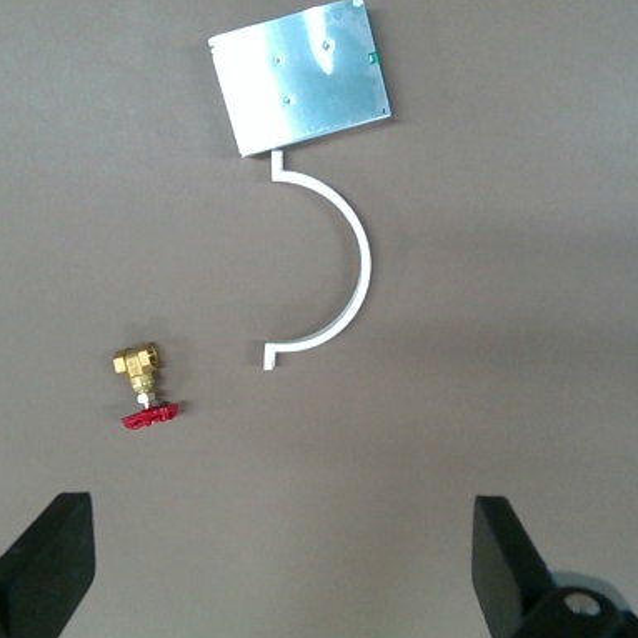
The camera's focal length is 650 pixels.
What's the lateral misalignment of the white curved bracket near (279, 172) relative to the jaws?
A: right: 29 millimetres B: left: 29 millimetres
B: left: 29 millimetres
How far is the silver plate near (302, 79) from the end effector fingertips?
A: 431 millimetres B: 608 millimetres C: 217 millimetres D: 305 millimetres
A: 431 millimetres
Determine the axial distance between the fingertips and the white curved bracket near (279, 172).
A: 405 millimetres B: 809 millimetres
A: 405 millimetres
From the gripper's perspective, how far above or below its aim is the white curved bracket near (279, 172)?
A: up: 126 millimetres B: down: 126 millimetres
A: up: 126 millimetres
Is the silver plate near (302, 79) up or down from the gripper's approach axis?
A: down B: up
B: up
